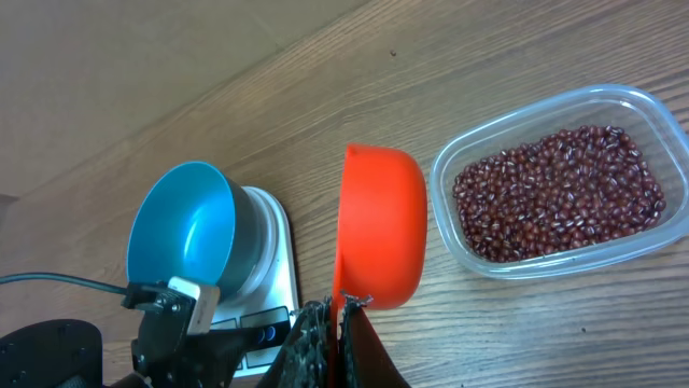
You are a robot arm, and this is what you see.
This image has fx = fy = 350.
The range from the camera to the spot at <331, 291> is 14.8 in.
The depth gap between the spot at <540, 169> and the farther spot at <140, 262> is 5.0 in.
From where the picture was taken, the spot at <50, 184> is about 30.8 in away.
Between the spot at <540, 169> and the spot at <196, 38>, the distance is 18.5 in.
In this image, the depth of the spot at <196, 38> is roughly 19.4 in.
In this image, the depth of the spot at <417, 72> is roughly 15.8 in.
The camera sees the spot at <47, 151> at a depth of 27.0 in.
